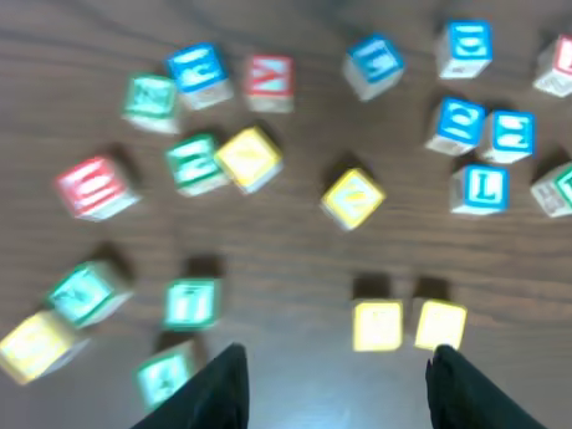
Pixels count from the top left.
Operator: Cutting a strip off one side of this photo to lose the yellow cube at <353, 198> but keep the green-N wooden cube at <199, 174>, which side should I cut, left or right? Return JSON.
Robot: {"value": "right"}
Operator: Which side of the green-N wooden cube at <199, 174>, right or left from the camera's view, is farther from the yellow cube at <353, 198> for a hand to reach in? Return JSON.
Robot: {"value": "left"}
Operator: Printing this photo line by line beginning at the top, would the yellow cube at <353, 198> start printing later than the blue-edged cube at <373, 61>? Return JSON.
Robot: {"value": "yes"}
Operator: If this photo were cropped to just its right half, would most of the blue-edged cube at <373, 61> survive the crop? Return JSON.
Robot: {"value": "yes"}
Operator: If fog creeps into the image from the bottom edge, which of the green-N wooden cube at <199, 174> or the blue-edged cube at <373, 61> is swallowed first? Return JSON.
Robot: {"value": "the green-N wooden cube"}
